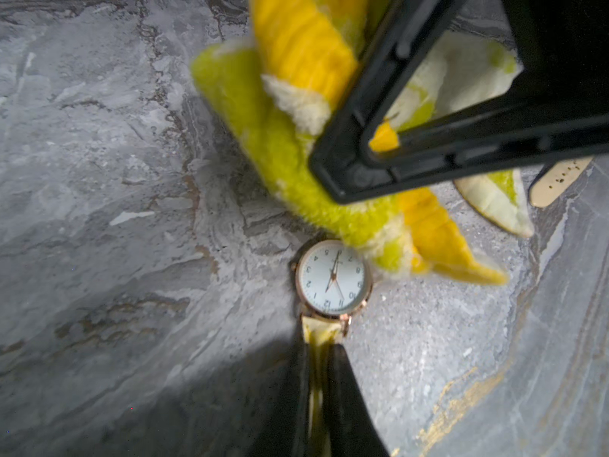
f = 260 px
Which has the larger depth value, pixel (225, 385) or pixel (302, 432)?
Pixel (225, 385) sits farther back.
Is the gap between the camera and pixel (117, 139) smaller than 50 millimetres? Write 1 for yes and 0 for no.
0
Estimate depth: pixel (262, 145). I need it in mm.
I'd say 66 millimetres.
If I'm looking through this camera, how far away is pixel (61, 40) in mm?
Around 125 millimetres.
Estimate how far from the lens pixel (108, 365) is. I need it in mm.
I'd estimate 88 millimetres.
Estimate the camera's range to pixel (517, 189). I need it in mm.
Depth: 133 millimetres.
